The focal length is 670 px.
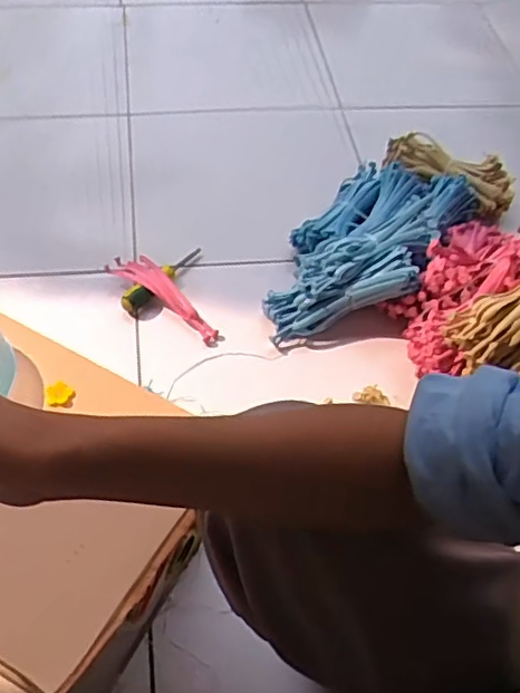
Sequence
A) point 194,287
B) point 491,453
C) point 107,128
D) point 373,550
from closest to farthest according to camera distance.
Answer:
point 491,453, point 373,550, point 194,287, point 107,128

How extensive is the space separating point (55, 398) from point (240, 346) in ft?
1.236

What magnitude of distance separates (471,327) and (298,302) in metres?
0.227

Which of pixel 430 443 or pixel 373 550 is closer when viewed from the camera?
pixel 430 443

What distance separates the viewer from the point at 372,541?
38.7 cm

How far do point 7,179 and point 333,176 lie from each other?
68.4 centimetres

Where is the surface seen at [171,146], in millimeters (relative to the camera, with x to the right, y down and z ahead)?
(-168, -373, 1289)

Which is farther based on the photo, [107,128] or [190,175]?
[190,175]

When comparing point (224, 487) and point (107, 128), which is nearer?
point (224, 487)

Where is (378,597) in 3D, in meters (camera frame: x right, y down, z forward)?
(0.073, 0.154, 0.406)

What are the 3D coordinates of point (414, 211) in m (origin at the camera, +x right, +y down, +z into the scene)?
(0.208, -0.181, 0.939)

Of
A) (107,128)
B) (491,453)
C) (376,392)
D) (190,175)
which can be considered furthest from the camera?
(190,175)

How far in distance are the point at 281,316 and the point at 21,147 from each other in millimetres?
733

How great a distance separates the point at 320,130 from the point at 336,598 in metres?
1.046

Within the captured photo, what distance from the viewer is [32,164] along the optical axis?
137.2cm

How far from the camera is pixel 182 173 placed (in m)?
1.369

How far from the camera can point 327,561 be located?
39.9 centimetres

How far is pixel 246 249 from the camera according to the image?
1628 millimetres

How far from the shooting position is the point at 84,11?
1351mm

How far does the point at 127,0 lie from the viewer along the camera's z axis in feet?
4.533

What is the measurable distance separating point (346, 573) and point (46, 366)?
1.022ft

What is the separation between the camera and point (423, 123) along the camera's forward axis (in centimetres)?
133.7

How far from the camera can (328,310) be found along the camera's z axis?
0.900m
